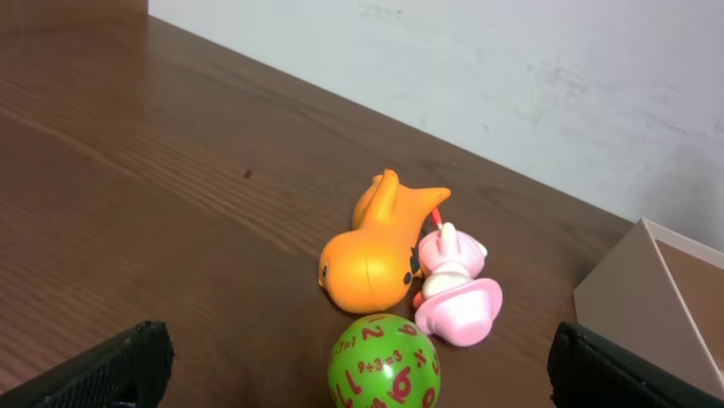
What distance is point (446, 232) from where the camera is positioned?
0.331m

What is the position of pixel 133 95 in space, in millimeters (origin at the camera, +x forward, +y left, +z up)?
(454, 265, 125)

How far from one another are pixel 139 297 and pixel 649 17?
23.52 inches

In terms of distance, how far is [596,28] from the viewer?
48.9cm

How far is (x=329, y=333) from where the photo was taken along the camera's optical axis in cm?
28.9

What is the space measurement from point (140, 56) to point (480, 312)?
539 millimetres

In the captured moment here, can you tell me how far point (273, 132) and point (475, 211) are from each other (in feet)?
0.857

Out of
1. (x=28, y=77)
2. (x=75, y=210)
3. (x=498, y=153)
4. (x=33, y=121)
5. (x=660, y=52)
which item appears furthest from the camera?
(x=498, y=153)

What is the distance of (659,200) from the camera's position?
22.37 inches

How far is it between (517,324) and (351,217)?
0.181 meters

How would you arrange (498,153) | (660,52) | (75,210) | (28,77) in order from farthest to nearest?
(498,153) > (660,52) > (28,77) > (75,210)

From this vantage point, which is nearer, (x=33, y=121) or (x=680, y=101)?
(x=33, y=121)

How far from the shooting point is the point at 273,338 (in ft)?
0.894

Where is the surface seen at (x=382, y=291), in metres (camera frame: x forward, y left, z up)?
(0.276, -0.014, -0.060)

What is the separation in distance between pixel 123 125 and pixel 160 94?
0.087 m

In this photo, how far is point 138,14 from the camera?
640 millimetres

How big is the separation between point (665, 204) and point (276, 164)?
54.2cm

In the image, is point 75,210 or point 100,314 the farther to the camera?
point 75,210

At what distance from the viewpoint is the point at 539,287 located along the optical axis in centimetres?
40.5

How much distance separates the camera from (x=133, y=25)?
0.610 meters

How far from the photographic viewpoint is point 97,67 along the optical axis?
480mm

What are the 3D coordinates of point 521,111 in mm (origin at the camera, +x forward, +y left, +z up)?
(562, -223, 129)

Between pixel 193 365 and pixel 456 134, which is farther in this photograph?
pixel 456 134
